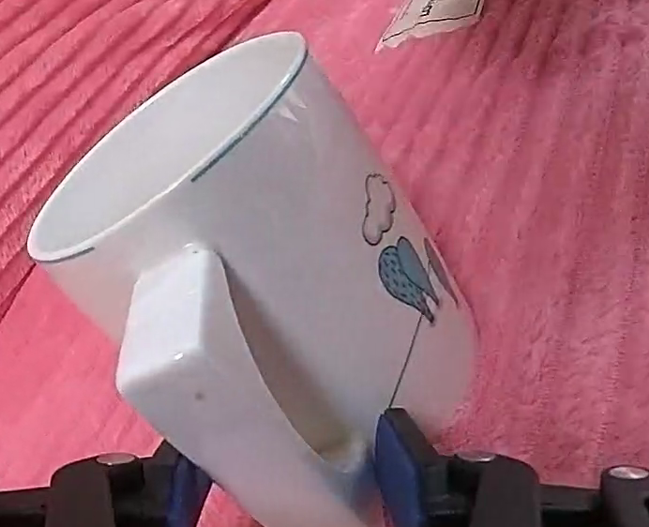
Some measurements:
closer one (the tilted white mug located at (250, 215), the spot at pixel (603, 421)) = The tilted white mug located at (250, 215).
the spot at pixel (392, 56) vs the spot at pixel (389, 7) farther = The spot at pixel (389, 7).
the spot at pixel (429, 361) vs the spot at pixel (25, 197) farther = The spot at pixel (25, 197).
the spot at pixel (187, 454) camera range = 11.8 cm.
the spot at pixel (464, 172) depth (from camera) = 25.9 cm.
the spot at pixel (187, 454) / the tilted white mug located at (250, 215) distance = 4.6 cm.
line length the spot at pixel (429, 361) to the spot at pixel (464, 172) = 11.3 cm.
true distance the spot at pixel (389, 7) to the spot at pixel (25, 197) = 28.9 cm.
